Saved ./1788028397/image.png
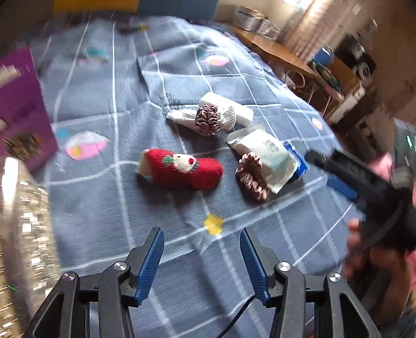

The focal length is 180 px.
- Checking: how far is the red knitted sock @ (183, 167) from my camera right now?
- ~206 mm
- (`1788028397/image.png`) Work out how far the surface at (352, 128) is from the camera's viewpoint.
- ~1875 mm
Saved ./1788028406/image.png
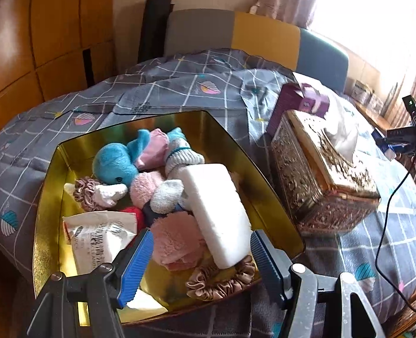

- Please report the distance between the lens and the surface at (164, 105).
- ~423 mm
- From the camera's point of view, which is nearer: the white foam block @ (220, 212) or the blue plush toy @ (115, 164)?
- The white foam block
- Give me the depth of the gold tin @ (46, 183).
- ~174 mm
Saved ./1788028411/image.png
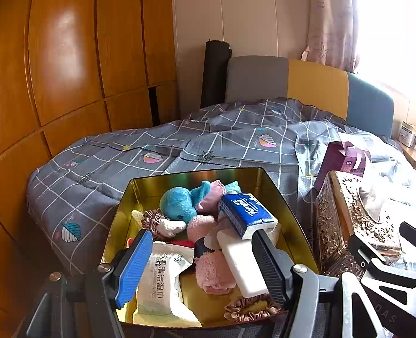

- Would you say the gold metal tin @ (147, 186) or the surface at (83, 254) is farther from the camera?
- The gold metal tin @ (147, 186)
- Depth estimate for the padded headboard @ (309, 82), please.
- ~835 mm
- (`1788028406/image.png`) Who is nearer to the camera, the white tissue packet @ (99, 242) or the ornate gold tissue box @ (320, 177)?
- The white tissue packet
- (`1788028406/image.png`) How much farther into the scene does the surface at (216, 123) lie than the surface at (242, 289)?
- ~164 mm
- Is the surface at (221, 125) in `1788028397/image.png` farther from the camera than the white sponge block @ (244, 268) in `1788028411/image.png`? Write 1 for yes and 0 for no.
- 1
